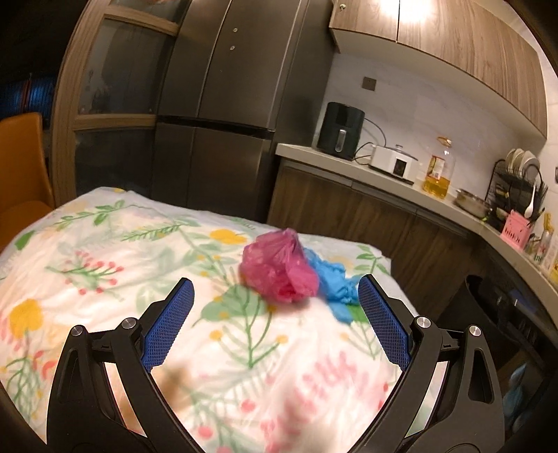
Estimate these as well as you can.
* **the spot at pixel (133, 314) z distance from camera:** 17.2 cm
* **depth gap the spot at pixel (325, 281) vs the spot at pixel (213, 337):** 8.1 cm
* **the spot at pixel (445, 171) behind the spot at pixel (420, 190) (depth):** 12.9 cm
